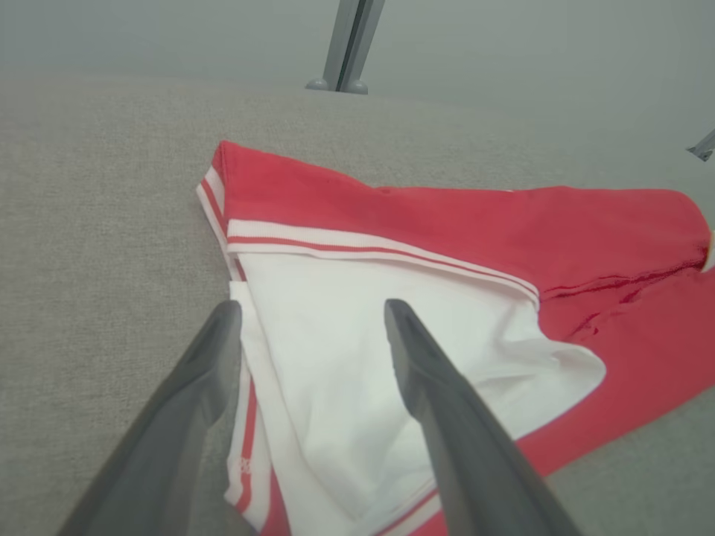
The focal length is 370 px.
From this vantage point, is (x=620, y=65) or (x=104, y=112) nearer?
(x=104, y=112)

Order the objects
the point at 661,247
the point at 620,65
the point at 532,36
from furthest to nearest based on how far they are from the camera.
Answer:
the point at 620,65 > the point at 532,36 > the point at 661,247

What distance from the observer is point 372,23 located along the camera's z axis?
594 millimetres

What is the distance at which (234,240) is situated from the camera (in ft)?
0.54

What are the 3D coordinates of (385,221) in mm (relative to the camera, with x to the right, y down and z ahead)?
(14, -24, 196)

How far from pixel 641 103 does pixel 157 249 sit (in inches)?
42.09

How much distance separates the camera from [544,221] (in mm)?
251

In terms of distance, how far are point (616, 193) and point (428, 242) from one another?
21.1 centimetres

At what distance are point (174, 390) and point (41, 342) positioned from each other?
0.352 feet

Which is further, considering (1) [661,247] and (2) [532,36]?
(2) [532,36]

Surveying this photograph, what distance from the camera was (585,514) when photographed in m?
0.16

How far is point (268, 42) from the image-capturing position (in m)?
0.56

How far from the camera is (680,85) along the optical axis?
849 mm

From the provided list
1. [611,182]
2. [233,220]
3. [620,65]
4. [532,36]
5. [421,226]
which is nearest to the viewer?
[233,220]

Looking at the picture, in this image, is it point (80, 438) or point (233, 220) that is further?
point (233, 220)

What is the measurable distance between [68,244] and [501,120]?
404 mm

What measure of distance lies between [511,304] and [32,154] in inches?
10.76

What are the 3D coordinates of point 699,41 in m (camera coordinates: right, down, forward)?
(0.677, -0.450, 0.768)

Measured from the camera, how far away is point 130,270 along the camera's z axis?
0.16m

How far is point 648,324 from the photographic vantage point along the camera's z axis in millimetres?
234

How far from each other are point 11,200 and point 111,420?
131 millimetres

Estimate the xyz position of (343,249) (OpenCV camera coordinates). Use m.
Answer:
(-0.007, -0.009, 0.182)

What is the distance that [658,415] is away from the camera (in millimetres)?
203
